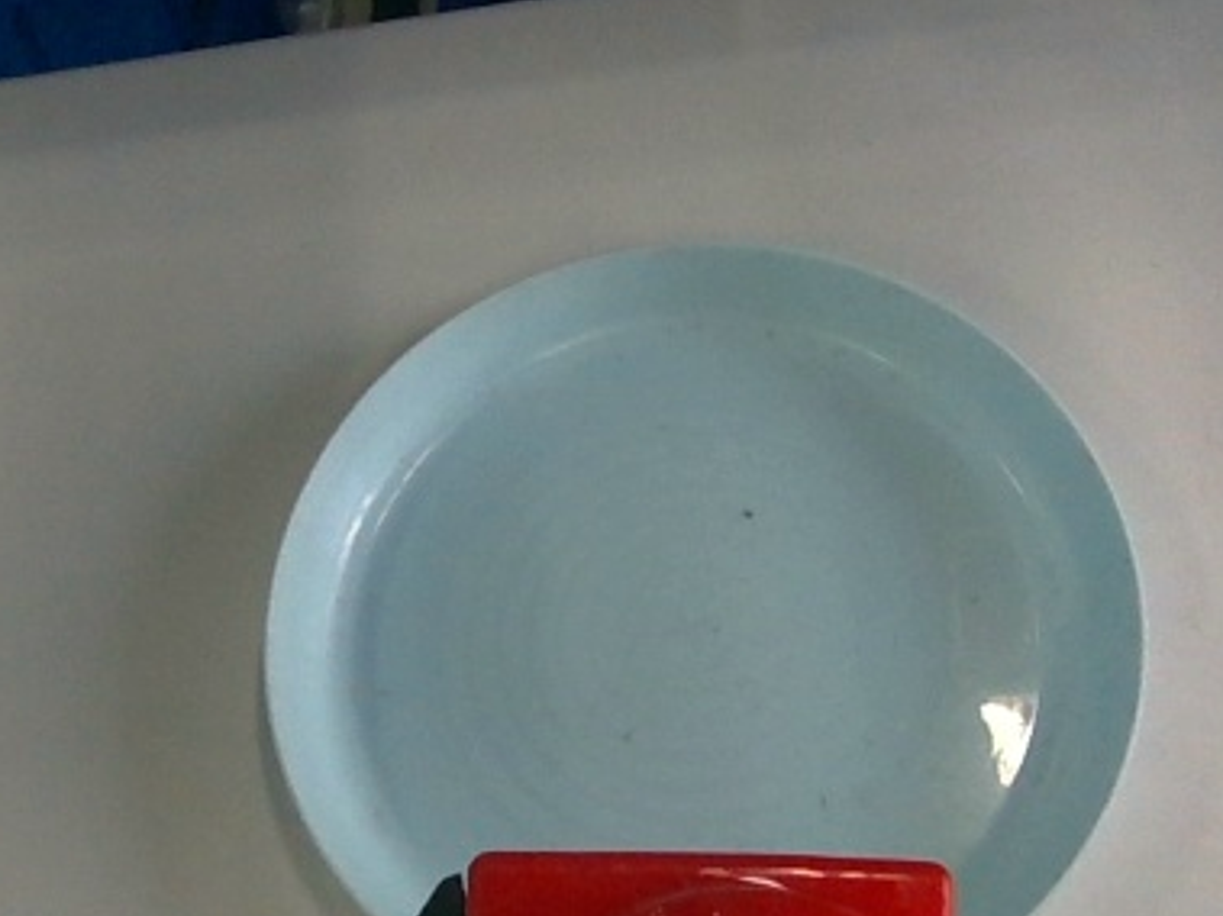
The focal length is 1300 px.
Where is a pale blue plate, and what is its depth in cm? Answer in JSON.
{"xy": [708, 549], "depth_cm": 29.5}
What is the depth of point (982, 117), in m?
0.341
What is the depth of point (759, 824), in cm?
26.8
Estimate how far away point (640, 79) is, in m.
0.361
